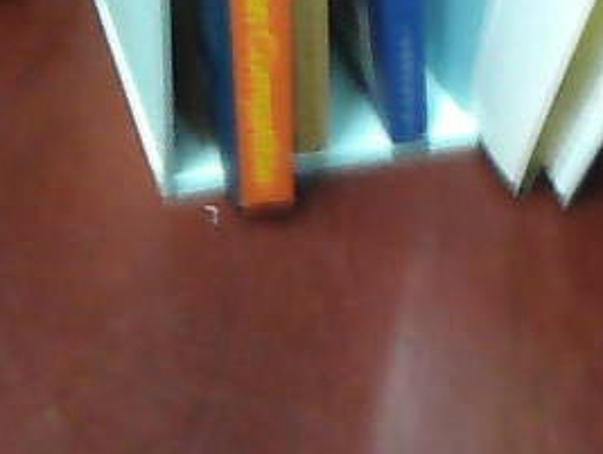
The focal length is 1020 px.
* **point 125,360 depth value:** 30.5 cm.
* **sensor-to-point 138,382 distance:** 29.9 cm.
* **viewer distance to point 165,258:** 33.8 cm.
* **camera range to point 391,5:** 34.2 cm.
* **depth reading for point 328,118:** 36.9 cm.
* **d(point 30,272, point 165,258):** 4.2 cm.
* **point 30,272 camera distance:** 33.0 cm.
